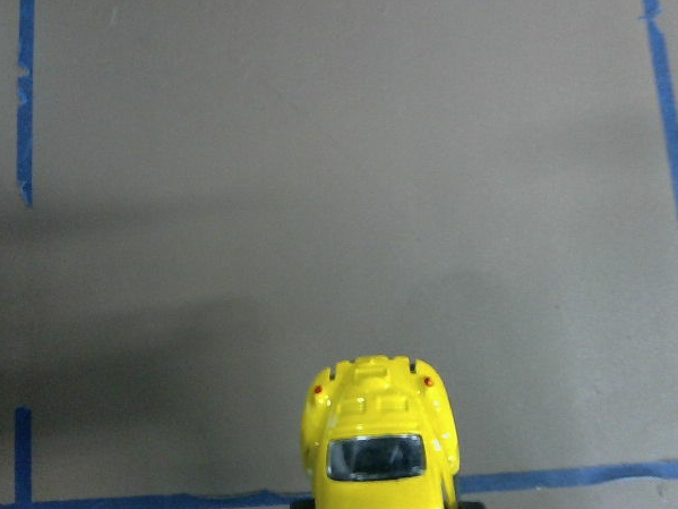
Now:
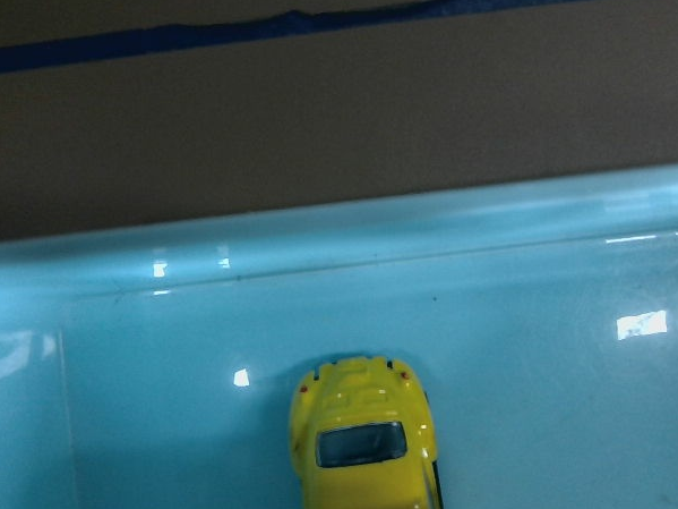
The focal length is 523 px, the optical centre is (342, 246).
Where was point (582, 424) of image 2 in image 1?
out of view
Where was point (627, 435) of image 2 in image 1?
out of view
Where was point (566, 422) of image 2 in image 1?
out of view
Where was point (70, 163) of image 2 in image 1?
out of view
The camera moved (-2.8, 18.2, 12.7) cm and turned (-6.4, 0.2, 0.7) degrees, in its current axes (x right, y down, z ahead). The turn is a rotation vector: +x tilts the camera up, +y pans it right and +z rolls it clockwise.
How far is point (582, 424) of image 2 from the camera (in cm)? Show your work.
Same point in image 1: out of view, so can't triangulate
Depth by eye ~ 18.3 cm
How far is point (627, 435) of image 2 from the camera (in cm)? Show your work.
Same point in image 1: out of view, so can't triangulate
Depth by eye ~ 18.2 cm
